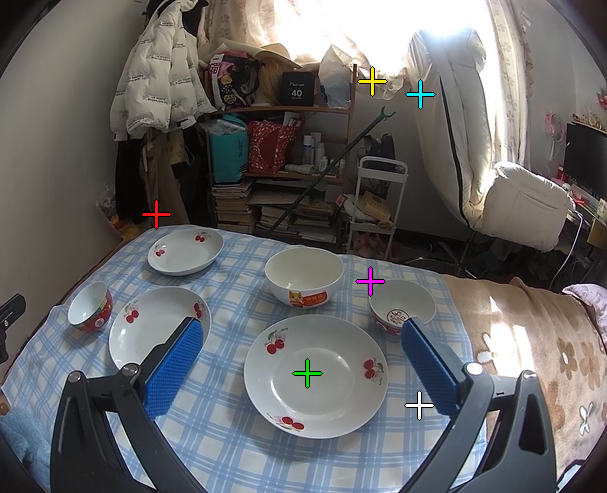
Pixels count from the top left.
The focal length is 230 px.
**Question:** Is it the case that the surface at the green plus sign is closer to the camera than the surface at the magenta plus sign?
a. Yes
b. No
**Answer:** a

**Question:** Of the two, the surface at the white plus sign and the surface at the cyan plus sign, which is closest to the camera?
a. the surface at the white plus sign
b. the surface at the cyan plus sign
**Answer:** a

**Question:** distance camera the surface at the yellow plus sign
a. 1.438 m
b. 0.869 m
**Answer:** b

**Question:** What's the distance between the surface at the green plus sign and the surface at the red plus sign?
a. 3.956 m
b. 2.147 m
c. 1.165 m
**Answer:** c

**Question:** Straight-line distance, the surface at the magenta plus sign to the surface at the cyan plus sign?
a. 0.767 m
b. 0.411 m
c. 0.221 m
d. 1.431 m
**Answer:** a

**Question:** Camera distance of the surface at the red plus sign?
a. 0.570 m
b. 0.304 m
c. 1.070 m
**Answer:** c

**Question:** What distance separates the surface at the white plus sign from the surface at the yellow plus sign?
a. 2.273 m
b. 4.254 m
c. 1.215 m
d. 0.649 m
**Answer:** c

